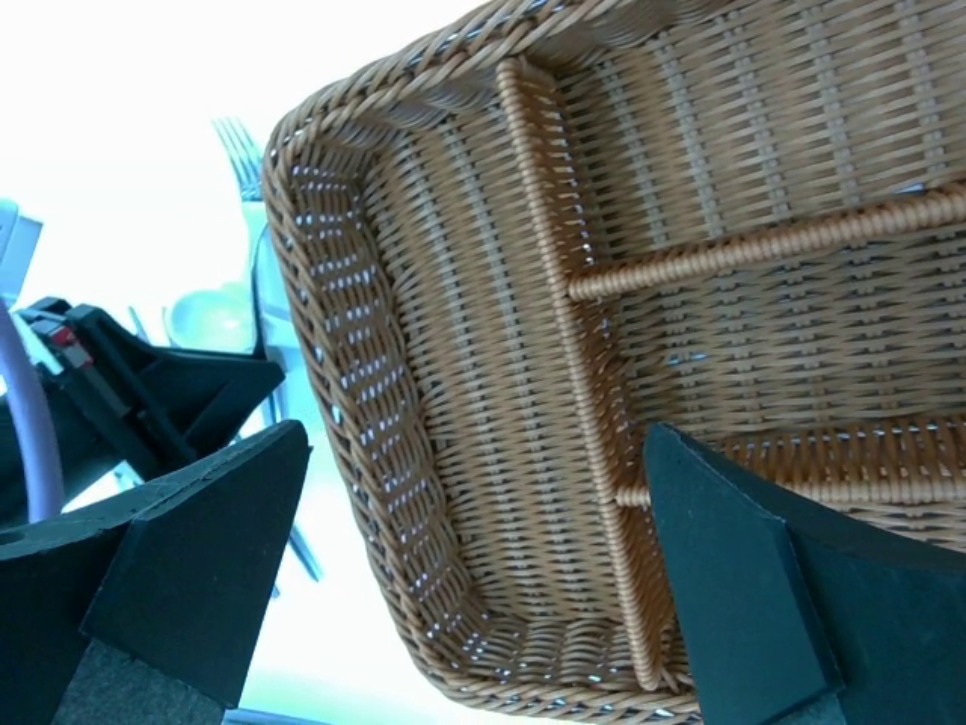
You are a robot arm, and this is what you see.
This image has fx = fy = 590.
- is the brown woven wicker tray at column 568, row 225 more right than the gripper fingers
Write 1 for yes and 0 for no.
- 1
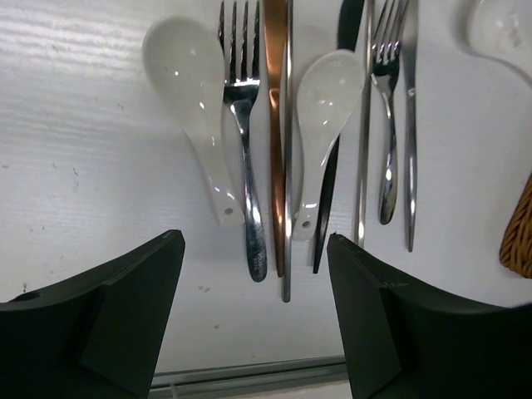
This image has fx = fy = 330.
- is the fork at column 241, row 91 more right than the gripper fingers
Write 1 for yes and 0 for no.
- 0
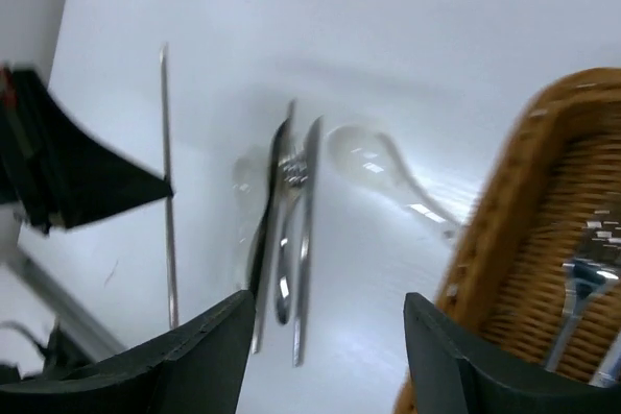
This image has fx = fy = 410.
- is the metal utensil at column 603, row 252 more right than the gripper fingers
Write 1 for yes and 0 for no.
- 1
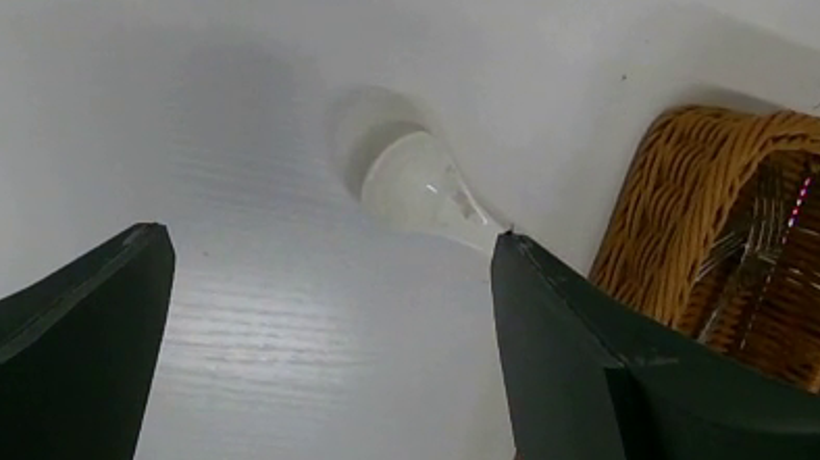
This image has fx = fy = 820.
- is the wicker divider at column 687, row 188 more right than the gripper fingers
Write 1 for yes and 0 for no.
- 1
